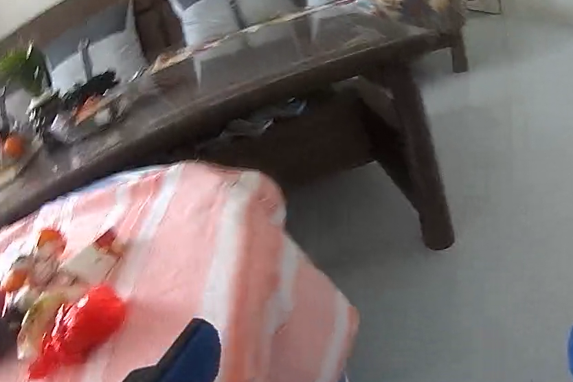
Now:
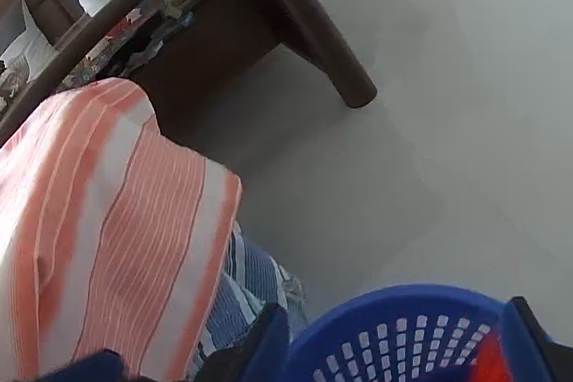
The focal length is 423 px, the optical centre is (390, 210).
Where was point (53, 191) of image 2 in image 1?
[246, 310]
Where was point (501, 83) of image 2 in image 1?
[564, 267]
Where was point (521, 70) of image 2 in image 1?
out of view
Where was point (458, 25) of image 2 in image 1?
[537, 197]
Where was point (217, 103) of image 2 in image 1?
[297, 191]
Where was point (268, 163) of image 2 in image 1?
[342, 274]
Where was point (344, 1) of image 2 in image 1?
[436, 132]
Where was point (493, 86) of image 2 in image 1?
[558, 268]
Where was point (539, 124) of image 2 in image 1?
out of view
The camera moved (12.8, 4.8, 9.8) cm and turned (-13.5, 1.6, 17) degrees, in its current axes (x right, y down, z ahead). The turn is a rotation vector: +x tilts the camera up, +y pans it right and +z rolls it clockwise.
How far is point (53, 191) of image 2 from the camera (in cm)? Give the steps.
Same point in image 1: (246, 310)
Lens distortion: too large to triangulate
Depth ≈ 22.3 cm
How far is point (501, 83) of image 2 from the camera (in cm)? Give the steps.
Same point in image 1: (564, 267)
Lens distortion: too large to triangulate
Depth ≈ 71.8 cm
